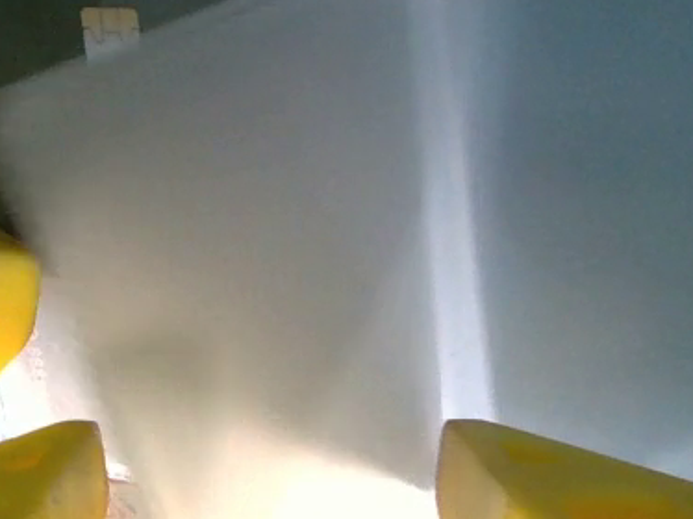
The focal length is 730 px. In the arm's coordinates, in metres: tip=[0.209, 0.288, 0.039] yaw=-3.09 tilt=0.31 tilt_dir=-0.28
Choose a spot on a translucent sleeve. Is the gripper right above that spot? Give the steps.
Translucent sleeve: pixel (239, 273)
Spot straight below the gripper: (316, 352)
Offset right in the image ≈ -0.011 m
Offset up in the image ≈ 0.013 m
Image right, in the arm's axes = (cos(yaw), sin(yaw)) = (cos(-3.09), sin(-3.09)) = (-0.999, -0.052)
Image up, in the arm's axes = (-sin(yaw), cos(yaw)) = (0.052, -0.999)
Move = offset right × image right + offset up × image up = -0.011 × (-0.999, -0.052) + 0.013 × (0.052, -0.999) = (0.012, -0.012) m
Target = tip + move = (0.209, 0.288) + (0.012, -0.012) = (0.221, 0.276) m
Length of the move = √(0.012² + (-0.012)²) = 0.017 m
Lined up (within 0.02 m)? 0.017 < 0.02, so yes
